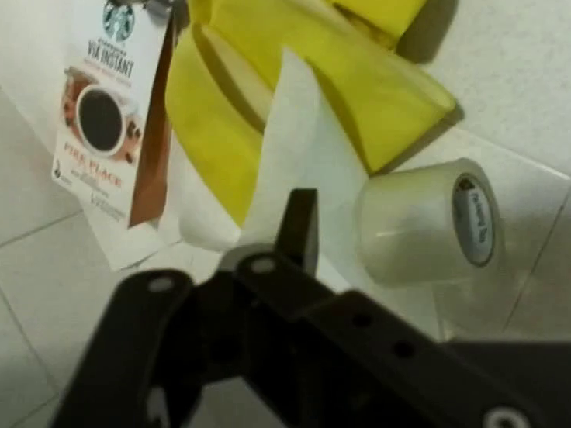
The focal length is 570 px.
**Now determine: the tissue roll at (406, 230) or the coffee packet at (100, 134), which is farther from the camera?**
The coffee packet

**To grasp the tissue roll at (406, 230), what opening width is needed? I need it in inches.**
2.8 in

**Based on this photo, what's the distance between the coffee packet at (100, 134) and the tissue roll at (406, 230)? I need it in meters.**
0.250 m

